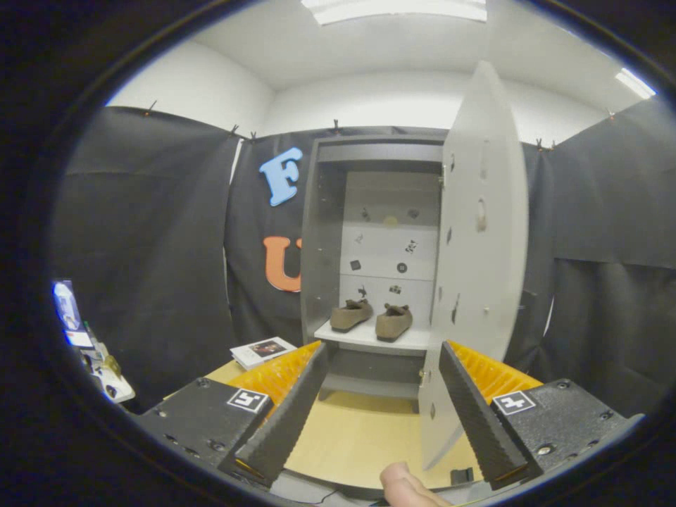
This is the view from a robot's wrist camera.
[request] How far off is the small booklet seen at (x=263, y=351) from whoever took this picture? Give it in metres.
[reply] 0.849
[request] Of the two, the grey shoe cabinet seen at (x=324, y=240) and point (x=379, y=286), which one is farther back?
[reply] point (x=379, y=286)
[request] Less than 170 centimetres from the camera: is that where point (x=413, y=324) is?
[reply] yes
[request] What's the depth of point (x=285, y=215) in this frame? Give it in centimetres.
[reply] 113.2
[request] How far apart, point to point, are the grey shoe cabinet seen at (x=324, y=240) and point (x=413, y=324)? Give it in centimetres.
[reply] 43.1
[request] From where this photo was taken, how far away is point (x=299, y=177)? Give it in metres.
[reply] 1.117
